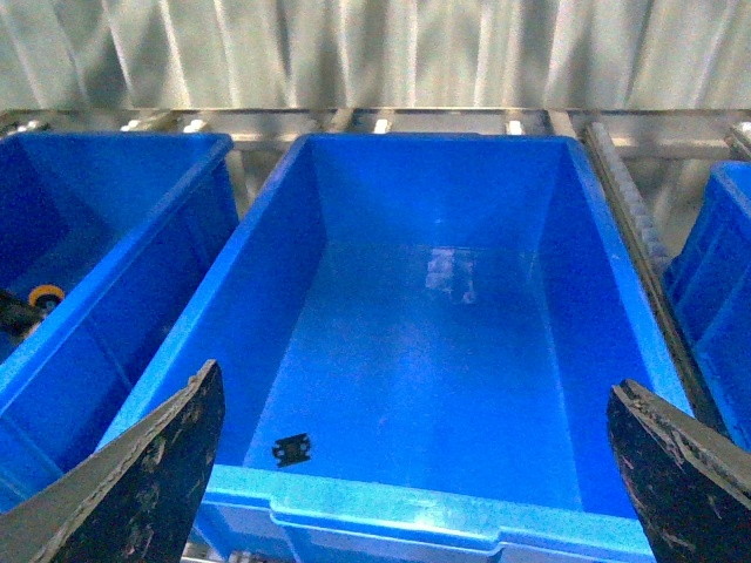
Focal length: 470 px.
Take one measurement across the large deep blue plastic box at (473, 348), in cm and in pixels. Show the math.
Physical size ≈ 36.3 cm
Endpoints: (161, 348), (665, 348)
Size in the image = 665 − 161 = 504 px
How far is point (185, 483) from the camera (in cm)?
8.4
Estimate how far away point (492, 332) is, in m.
0.580
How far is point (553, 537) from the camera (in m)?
0.219
